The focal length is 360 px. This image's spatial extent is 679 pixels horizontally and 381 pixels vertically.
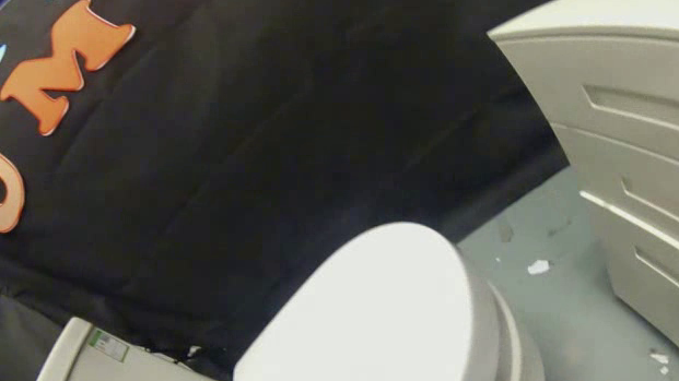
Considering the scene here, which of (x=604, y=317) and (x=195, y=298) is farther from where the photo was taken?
(x=195, y=298)

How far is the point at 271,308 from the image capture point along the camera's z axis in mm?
1081

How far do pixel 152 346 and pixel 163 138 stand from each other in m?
0.81

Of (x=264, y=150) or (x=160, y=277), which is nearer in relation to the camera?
(x=264, y=150)

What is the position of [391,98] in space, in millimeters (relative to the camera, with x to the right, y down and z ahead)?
(113, -255, 823)

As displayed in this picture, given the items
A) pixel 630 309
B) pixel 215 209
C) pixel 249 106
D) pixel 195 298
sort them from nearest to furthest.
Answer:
pixel 630 309
pixel 249 106
pixel 215 209
pixel 195 298

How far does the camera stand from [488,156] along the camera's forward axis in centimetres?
92.6

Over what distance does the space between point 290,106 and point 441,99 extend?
0.35 m

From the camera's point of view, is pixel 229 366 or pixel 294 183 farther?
pixel 229 366

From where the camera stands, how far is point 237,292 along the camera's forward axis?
1027mm

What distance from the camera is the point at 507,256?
0.82m

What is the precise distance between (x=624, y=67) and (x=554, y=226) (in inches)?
28.22

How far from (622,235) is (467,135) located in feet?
1.89

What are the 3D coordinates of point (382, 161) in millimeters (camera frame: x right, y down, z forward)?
(104, -87, 897)

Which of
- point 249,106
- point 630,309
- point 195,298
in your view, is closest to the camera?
point 630,309

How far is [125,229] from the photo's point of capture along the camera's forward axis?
0.86 metres

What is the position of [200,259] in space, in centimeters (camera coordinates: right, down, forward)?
(-40.0, 20.0, 95.2)

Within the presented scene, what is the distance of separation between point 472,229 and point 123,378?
0.98m

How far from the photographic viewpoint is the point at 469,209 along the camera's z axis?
998mm

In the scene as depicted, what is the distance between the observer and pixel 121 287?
94.4 centimetres

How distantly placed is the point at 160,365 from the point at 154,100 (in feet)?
2.09

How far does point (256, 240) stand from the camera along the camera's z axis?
0.95 meters

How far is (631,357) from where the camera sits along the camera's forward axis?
420mm
